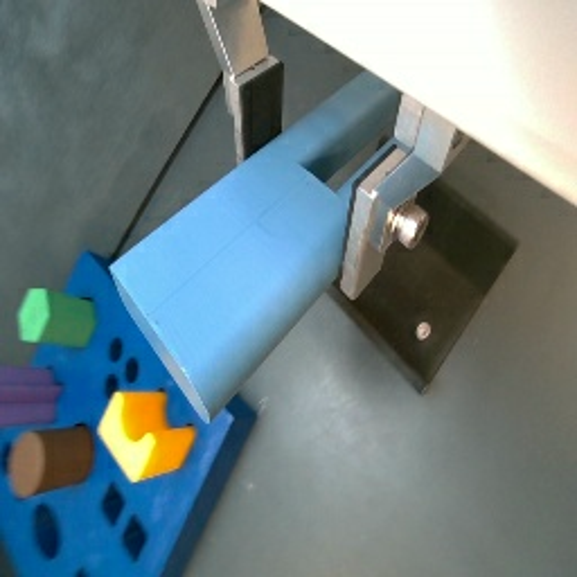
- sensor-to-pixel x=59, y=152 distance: 38.0 cm.
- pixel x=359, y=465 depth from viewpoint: 29.7 cm.
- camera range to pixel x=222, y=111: 40.6 cm.
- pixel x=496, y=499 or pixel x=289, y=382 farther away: Pixel x=289, y=382.
